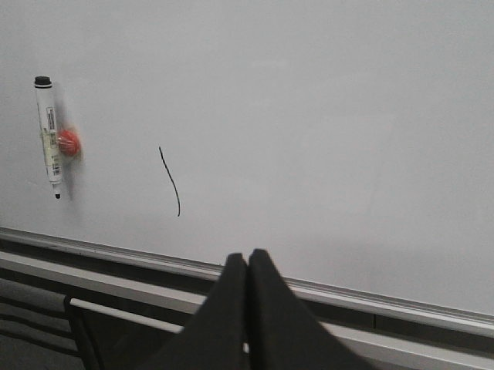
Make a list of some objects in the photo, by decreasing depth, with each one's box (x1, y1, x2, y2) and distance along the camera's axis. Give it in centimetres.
red ball: [58, 130, 80, 156]; 40.4 cm
white marker: [35, 76, 62, 199]; 37.6 cm

